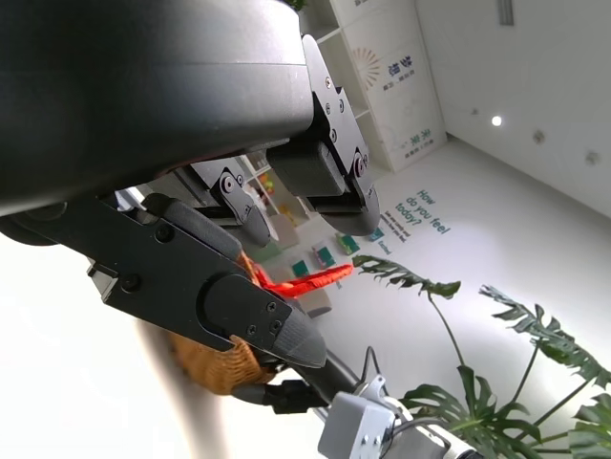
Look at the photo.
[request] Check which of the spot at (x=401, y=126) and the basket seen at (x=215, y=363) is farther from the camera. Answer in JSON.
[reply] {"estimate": "spot at (x=401, y=126)"}
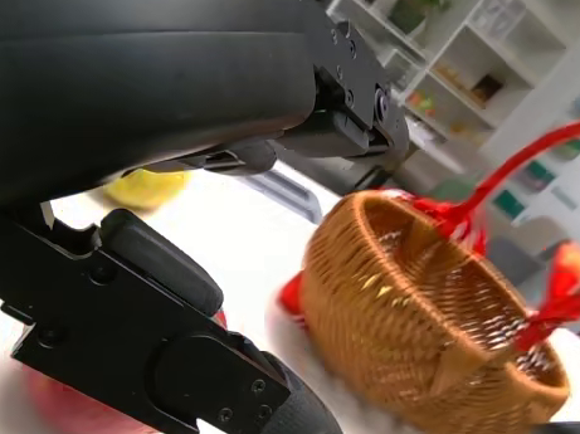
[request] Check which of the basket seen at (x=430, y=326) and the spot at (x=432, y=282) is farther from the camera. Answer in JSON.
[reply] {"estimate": "spot at (x=432, y=282)"}
